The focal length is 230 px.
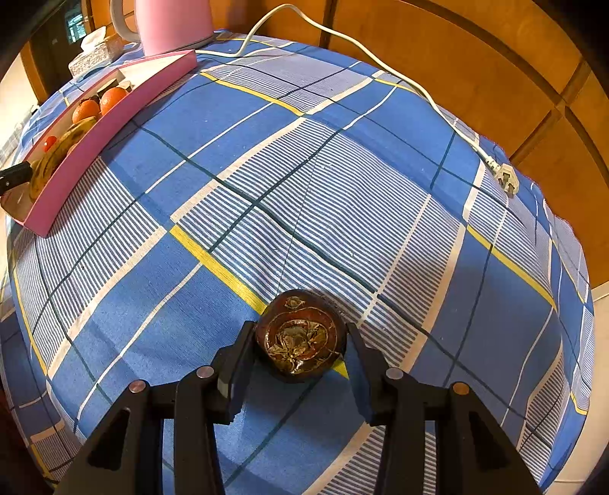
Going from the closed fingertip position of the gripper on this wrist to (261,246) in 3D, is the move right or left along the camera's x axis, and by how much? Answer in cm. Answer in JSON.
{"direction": "left", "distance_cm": 2.3}

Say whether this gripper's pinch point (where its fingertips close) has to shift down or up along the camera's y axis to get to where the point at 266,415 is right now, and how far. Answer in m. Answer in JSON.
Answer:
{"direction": "down", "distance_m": 0.041}

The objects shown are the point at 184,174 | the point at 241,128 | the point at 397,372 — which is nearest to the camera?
the point at 397,372

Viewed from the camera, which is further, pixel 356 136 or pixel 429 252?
pixel 356 136

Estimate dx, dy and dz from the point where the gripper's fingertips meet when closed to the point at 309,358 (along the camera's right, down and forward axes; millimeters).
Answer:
(4, 5, -30)

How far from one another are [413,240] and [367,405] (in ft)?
0.403

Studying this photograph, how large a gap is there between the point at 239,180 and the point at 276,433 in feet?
0.527

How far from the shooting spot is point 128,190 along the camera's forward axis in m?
0.141

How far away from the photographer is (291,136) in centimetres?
17.7

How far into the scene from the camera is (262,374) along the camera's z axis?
11.2 centimetres

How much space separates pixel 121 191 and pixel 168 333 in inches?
4.79

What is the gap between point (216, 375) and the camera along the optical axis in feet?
0.247

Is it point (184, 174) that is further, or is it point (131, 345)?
point (184, 174)

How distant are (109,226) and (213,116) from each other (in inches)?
5.38

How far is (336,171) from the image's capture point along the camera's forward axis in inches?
6.59

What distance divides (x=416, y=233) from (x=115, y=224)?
0.724 ft

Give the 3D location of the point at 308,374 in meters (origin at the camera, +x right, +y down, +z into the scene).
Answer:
(0.004, 0.050, 0.099)

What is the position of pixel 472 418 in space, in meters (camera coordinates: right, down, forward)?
(0.057, 0.050, 0.049)

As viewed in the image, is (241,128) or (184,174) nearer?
(184,174)

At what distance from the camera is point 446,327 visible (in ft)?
0.434

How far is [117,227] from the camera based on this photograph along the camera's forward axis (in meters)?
0.130

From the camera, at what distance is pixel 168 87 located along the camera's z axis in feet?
0.640

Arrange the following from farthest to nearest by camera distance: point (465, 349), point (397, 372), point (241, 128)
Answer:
point (241, 128) → point (465, 349) → point (397, 372)

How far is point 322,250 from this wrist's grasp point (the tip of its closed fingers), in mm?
49

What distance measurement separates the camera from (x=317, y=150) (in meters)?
0.174

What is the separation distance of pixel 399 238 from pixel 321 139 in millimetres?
105

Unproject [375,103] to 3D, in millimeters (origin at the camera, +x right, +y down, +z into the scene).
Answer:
(88, -188, 213)
